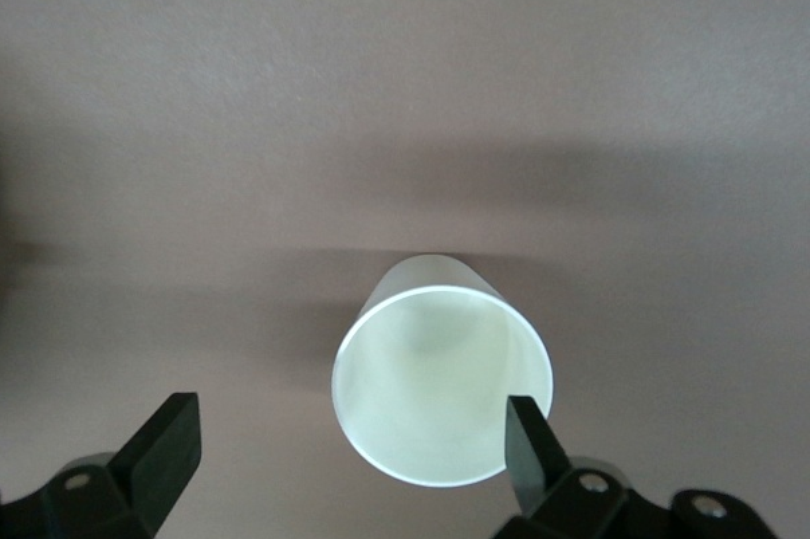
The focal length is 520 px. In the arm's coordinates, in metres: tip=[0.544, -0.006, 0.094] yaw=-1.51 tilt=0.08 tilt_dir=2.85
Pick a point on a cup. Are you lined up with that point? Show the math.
Cup: at (436, 351)
Where the gripper would land: (362, 365)
Offset right in the image ≈ 0.033 m
Offset up in the image ≈ -0.016 m (measured in the arm's xy plane; from this camera angle, the point appears above the landing spot)
Image right, in the arm's axes = (cos(yaw), sin(yaw)) = (cos(-1.51), sin(-1.51)) = (0.061, -0.998)
Image up, in the arm's axes = (-sin(yaw), cos(yaw)) = (0.998, 0.061)
Move = offset right * image right + offset up * image up = 0.033 * (0.061, -0.998) + (-0.016) * (0.998, 0.061) = (-0.014, -0.034) m
Target = tip + move = (0.544, -0.006) + (-0.014, -0.034) = (0.530, -0.040) m
Distance to move = sqrt((-0.014)^2 + (-0.034)^2) = 0.037 m
Lined up (within 0.02 m)? 0.037 >= 0.02, so no
